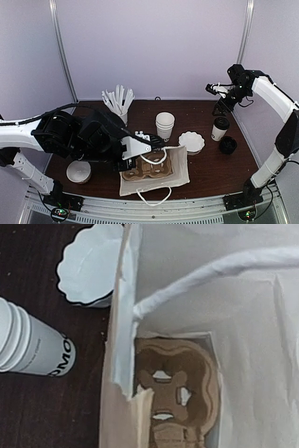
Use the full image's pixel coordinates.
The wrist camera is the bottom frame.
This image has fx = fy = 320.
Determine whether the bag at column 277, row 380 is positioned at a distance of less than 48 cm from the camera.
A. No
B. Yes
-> B
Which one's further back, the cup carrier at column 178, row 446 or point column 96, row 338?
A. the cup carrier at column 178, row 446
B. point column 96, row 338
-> B
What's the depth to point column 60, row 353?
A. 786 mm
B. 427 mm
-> B
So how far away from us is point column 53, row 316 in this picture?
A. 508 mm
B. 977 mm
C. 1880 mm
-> A
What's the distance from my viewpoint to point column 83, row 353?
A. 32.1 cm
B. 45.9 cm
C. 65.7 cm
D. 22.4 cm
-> B
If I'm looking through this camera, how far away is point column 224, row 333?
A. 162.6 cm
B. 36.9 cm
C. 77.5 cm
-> B
